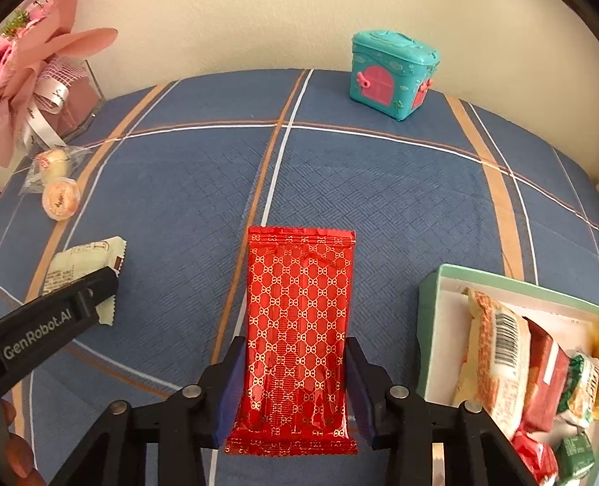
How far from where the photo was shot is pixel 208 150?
0.212 metres

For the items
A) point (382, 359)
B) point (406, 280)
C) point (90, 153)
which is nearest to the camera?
point (382, 359)

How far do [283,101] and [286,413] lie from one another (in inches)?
10.84

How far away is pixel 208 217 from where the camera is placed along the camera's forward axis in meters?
0.178

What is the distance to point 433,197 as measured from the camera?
184mm

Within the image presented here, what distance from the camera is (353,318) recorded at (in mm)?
143

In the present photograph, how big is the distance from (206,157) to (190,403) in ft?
0.650

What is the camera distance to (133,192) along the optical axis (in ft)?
0.642

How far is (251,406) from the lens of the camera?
0.093m

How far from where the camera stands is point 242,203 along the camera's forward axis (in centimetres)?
18.2

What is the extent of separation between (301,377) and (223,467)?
0.082 meters

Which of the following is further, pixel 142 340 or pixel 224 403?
pixel 142 340

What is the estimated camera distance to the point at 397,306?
0.145 meters

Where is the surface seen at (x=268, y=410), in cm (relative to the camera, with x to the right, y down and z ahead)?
(-1.3, 7.1, 9.3)

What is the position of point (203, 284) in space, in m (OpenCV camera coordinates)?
(-0.062, 0.025, 0.155)

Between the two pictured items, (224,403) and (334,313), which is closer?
(224,403)

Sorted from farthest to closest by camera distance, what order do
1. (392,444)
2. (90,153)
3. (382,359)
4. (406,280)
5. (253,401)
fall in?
1. (90,153)
2. (406,280)
3. (382,359)
4. (253,401)
5. (392,444)

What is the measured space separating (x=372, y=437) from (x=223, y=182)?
189mm

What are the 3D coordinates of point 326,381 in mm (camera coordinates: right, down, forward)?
(12, 59, 99)

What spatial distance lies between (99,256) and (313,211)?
0.492 ft

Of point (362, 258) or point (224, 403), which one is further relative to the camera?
point (362, 258)

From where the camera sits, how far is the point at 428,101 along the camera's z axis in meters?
0.269

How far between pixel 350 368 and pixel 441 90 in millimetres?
414
